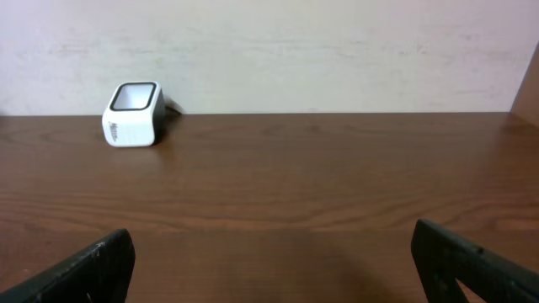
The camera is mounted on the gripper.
Q: What's the horizontal offset of the white barcode scanner seen at column 133, row 116 from the tool tip in this view?
A: Left: 227 mm
Q: Determine the axial distance between the fingertips and the white barcode scanner seen at column 133, row 116.
A: 366 mm
